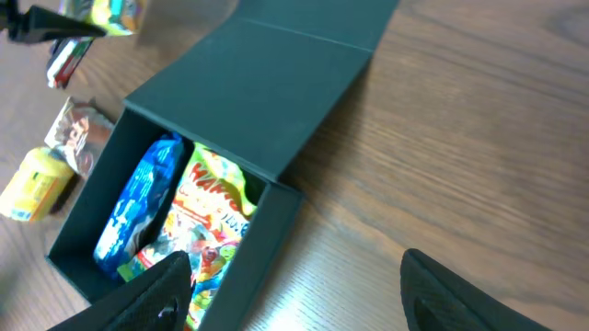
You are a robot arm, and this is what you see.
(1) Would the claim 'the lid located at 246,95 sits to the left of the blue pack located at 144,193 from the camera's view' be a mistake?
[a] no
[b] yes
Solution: [b] yes
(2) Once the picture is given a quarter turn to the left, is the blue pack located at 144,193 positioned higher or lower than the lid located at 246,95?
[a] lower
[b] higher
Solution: [a] lower
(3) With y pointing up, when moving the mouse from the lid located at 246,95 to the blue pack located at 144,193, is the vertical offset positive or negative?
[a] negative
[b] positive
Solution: [a] negative
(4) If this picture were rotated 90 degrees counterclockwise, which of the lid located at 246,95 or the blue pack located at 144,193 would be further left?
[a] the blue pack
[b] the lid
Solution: [b] the lid
